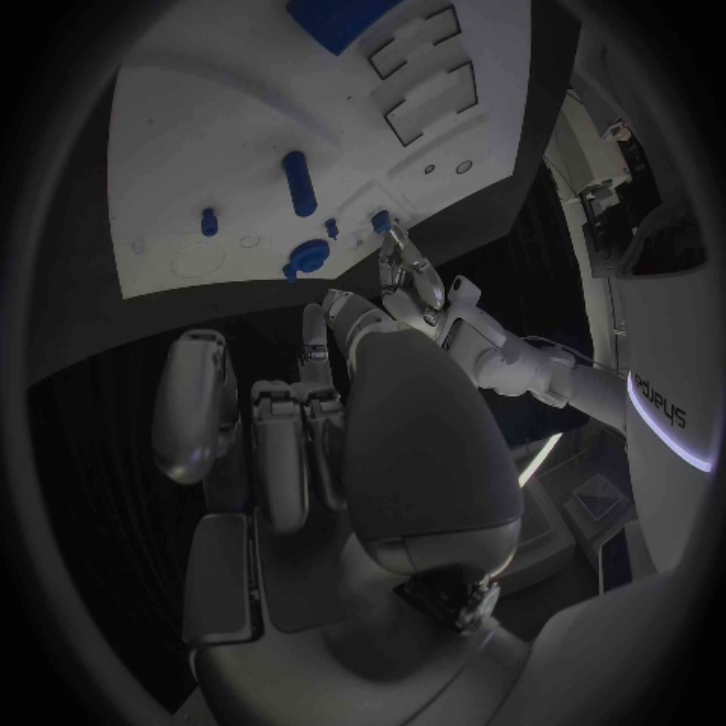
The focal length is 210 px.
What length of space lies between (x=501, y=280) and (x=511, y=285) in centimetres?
8.2

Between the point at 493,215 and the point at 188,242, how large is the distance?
0.564 metres

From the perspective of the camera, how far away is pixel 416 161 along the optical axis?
16.5 centimetres

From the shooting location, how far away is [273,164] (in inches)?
4.38

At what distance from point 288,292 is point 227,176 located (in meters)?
0.325

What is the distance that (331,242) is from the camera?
29.2cm

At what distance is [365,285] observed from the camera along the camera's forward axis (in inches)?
24.45

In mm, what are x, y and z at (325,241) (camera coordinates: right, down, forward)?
(-46, -142, 277)

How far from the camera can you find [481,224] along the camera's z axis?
410 millimetres

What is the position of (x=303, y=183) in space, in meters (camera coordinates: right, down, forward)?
(-0.037, -0.096, 0.115)

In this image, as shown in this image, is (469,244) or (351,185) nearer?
(351,185)

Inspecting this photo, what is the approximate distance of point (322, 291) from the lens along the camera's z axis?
51.0 cm

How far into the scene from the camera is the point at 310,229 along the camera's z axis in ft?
0.766

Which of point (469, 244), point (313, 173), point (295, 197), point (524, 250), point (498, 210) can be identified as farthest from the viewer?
point (524, 250)

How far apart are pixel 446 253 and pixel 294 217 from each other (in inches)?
21.53

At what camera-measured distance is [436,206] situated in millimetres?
274

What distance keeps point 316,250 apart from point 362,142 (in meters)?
0.148

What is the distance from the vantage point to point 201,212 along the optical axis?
4.49 inches

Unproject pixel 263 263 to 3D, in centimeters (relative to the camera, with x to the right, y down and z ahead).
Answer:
(-13.3, -11.1, 25.9)

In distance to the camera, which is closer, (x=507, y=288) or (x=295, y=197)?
(x=295, y=197)

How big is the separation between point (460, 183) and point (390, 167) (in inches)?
4.89

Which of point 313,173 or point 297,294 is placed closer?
point 313,173

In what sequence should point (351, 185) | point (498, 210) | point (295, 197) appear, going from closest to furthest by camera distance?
point (295, 197)
point (351, 185)
point (498, 210)
